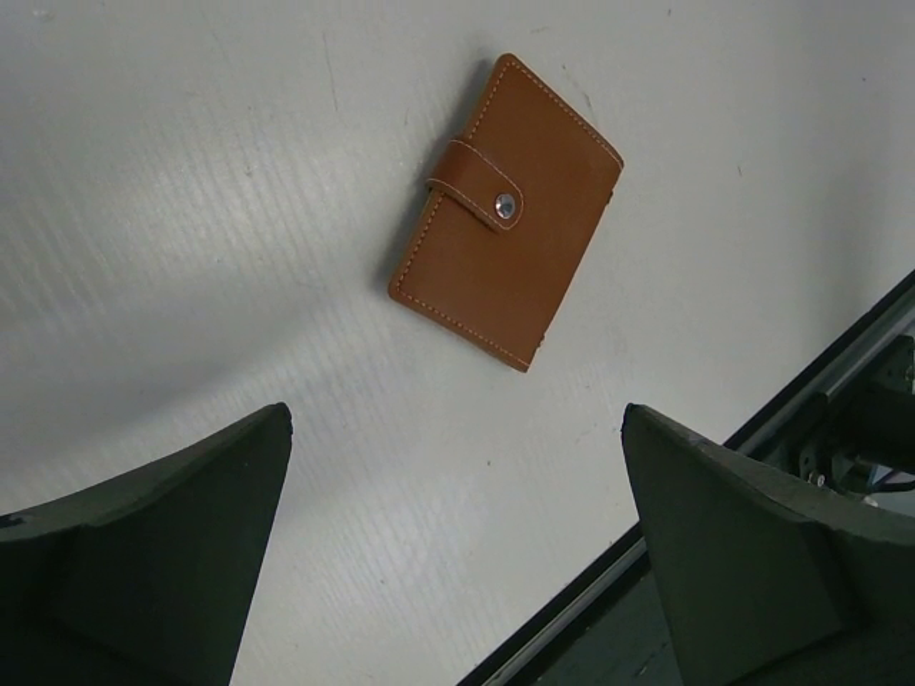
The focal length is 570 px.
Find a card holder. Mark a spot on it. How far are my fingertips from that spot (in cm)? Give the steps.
Where the fingertips would meet: pixel (451, 419), depth ~ 14.9 cm
Card holder: pixel (522, 185), depth ~ 22.1 cm
Forward = object depth - fingertip depth = 22.1 - 14.9 = 7.2 cm
Right of the fingertips ~ 2.7 cm
Down from the fingertips ~ -8.3 cm
Straight-line distance = sqrt(forward**2 + right**2 + down**2) = sqrt(7.2**2 + 2.7**2 + (-8.3)**2) = 11.3 cm
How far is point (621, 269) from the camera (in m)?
0.285
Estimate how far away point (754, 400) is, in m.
0.384
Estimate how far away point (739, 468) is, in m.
0.099
